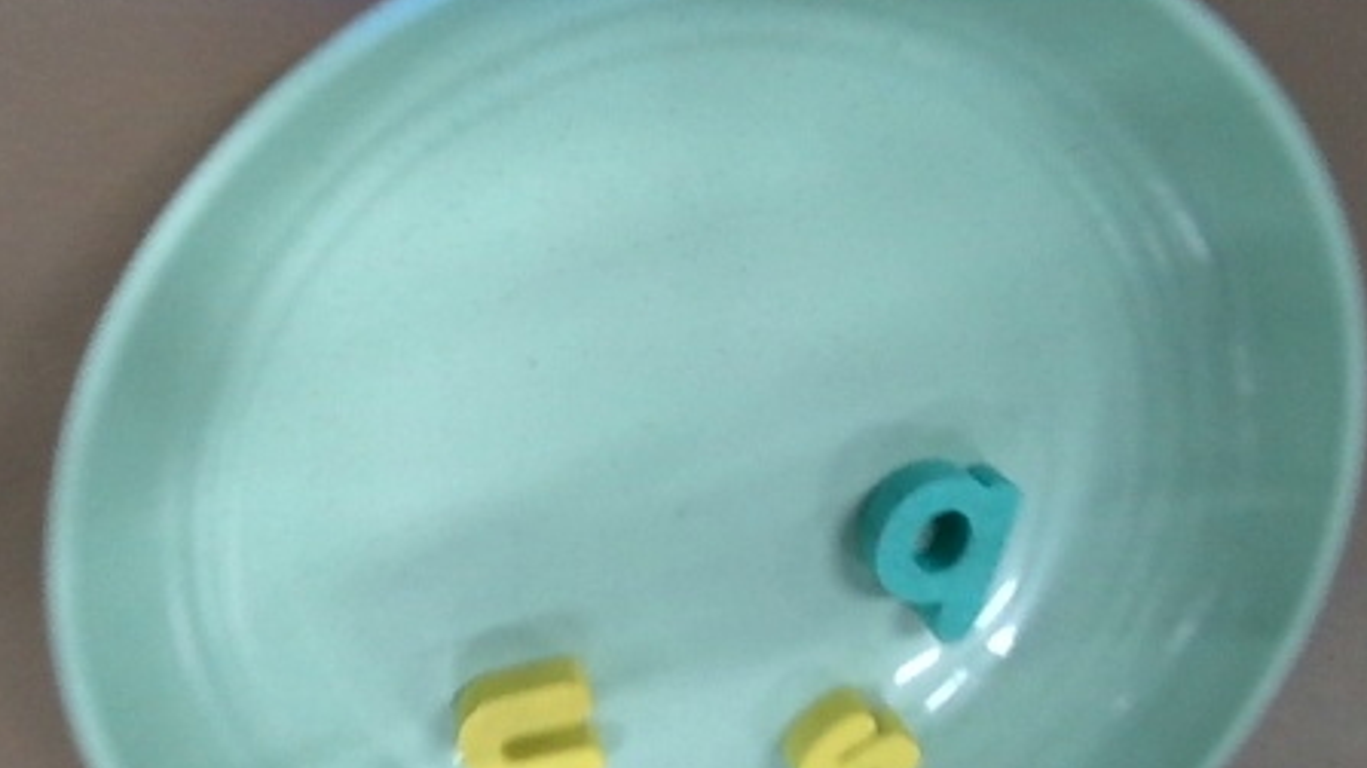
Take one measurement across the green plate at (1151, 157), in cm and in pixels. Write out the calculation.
Real size ≈ 18.9 cm
Edge pixels: (62, 687), (1354, 248)
Size in the image = √((1354 - 62)² + (687 - 248)²) = 1365 px
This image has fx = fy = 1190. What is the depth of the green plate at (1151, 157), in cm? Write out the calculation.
Depth = focal length · real size / size in the image = 1190 · 18.9 / 1365 = 16.5 cm
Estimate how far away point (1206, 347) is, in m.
0.189
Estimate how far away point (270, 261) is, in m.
0.157
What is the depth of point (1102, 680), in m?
0.219
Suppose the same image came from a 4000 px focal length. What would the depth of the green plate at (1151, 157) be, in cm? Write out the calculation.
Depth = focal length · real size / size in the image = 4000 · 18.9 / 1365 = 55.4 cm
